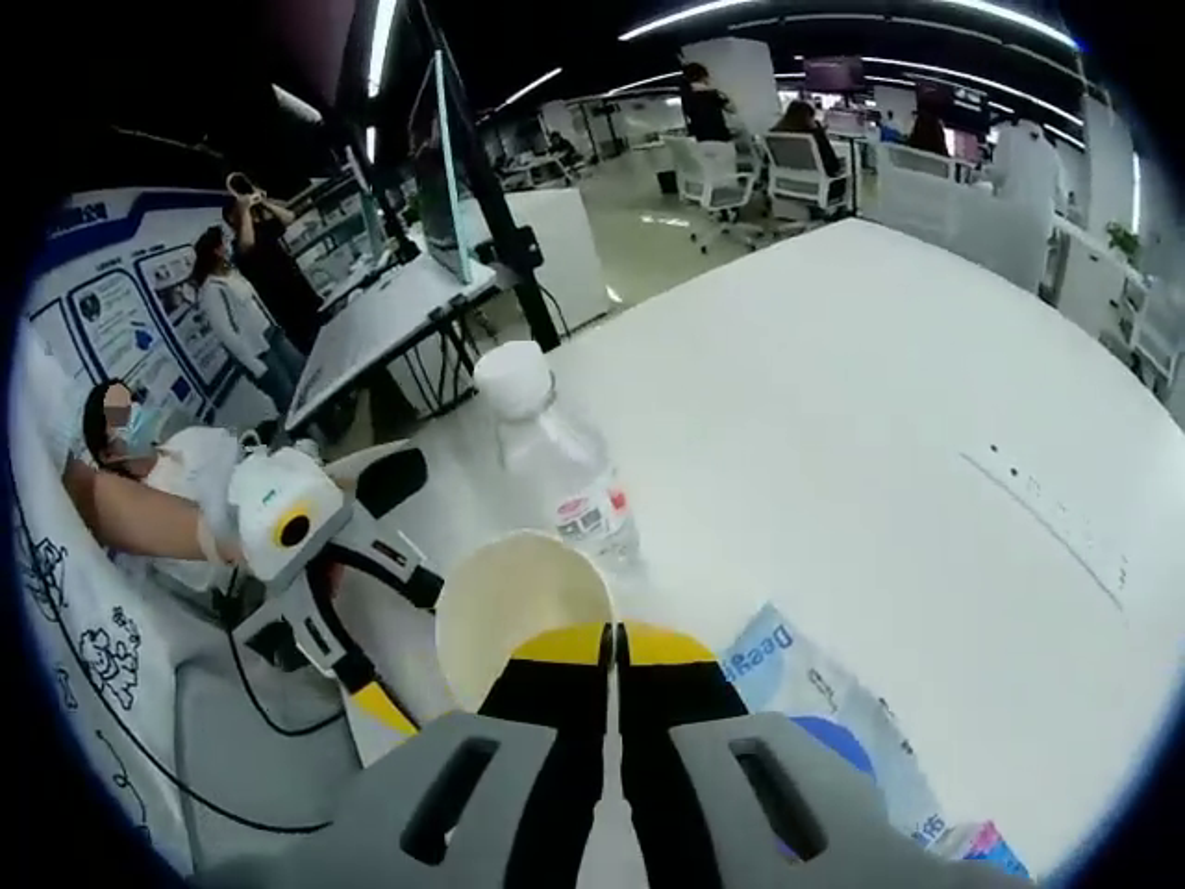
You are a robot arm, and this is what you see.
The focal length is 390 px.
[INFO] more distant: the cup seen at 524,584 or the bottle seen at 552,454: bottle
[INFO] the bottle seen at 552,454 width (real) (cm): 4.5
[INFO] straight-line distance the cup seen at 524,584 to the bottle seen at 552,454 (cm): 6.1
